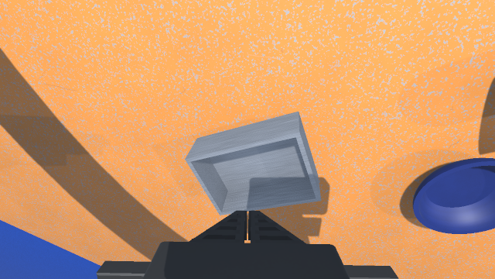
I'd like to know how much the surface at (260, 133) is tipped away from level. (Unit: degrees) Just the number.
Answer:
90
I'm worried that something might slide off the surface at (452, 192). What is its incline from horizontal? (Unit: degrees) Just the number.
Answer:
0
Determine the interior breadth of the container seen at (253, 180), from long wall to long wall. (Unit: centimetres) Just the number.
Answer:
6.6
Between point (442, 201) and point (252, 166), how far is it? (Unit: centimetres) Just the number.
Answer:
18.2
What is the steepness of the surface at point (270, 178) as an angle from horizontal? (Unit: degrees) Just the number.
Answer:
1
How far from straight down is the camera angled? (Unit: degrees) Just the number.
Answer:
35
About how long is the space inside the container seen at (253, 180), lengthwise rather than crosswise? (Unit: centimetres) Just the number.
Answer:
9.4
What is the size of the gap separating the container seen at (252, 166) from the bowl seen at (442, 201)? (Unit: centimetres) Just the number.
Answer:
8.0
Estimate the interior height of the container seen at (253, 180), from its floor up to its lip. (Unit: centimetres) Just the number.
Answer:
3.0
